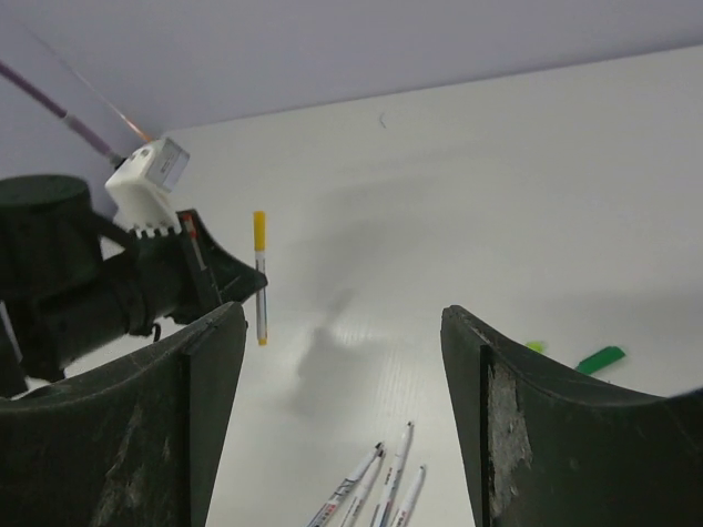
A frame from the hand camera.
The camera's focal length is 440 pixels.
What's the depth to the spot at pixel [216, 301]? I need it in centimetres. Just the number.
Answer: 37.3
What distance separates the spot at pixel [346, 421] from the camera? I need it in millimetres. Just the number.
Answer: 434
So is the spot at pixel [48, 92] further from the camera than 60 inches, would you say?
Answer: no
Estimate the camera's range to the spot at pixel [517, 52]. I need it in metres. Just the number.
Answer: 0.578
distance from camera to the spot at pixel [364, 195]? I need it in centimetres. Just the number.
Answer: 58.4
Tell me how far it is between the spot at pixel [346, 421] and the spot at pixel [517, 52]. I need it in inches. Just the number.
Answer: 20.4
